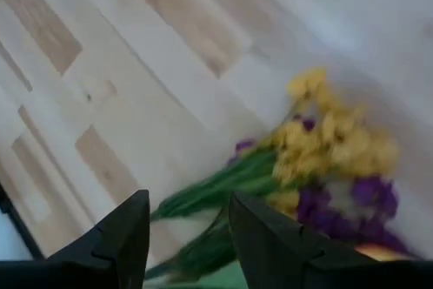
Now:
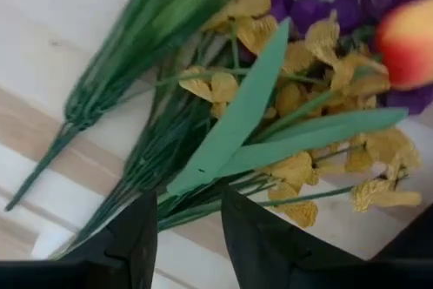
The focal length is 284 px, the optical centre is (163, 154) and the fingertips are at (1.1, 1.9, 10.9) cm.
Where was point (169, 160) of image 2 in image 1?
[210, 262]
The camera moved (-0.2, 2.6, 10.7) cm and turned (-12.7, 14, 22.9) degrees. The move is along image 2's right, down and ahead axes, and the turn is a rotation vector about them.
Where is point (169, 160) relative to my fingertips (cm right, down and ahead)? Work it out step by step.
In image 1: (210, 262)
Lens distortion: small
With the camera's turn undone = (210, 262) rotated by (12.7, -14, -22.9) degrees = (165, 183)
Parallax in y = 183 - 160 = 23 px
Pixels from centre = 183 - 154 = 29 px
Depth = (focal length × move down - pixels from centre × move ahead) / parallax = (284 × 2.6 - 29 × 10.7) / 23 = (738.4 - 310.3) / 23 = 428.1 / 23 = 18.6 cm
Right of the camera = (x - centre x) × depth / focal length = (169 - 163) × 18.6 / 284 = 0.4 cm
Down from the camera = (y - centre y) × depth / focal length = (160 - 154) × 18.6 / 284 = 0.4 cm
From the fingertips = (right, down, depth) - fingertips = (0.4, 0.4, 18.6) - (1.1, 1.9, 10.9) = (-0.7, -1.5, 7.7) cm
Between the fingers? no
